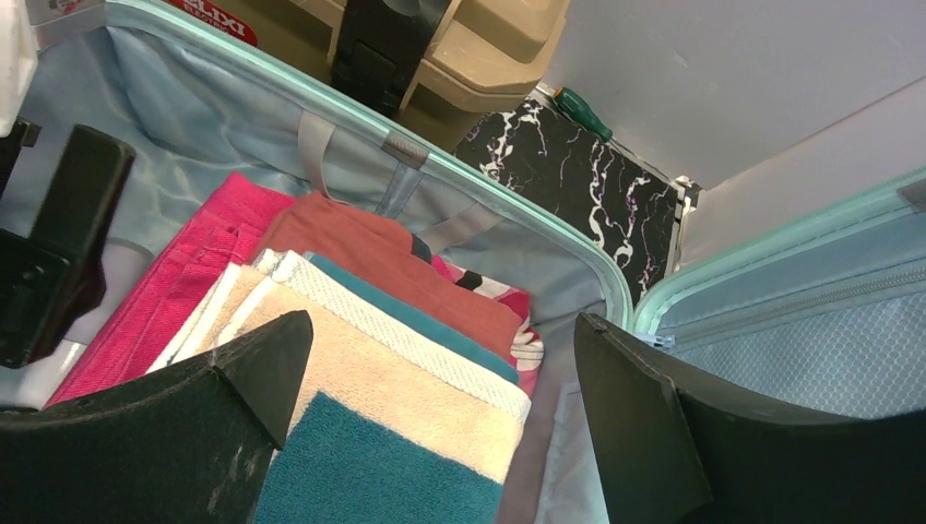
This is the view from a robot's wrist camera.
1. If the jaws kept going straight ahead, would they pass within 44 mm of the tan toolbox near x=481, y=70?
yes
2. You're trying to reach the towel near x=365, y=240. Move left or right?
left
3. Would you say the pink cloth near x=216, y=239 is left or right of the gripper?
left
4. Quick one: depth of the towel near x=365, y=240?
308 mm
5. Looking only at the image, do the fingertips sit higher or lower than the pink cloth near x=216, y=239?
lower
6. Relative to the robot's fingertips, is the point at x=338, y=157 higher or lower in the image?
higher
